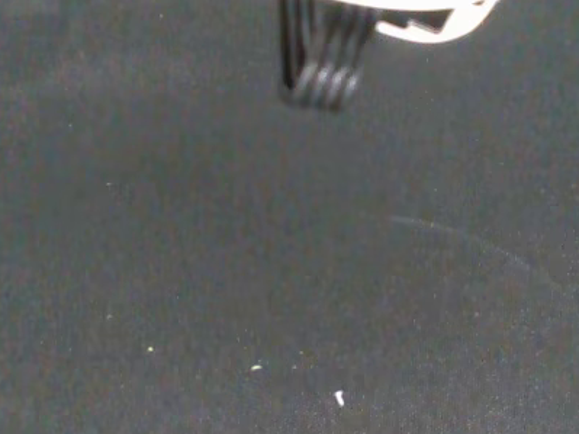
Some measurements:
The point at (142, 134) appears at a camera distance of 244 mm.
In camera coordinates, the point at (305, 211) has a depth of 240 mm.
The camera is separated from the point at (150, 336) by 242 mm.
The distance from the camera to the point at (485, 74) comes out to 237 mm.
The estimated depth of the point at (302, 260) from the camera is 239 mm.
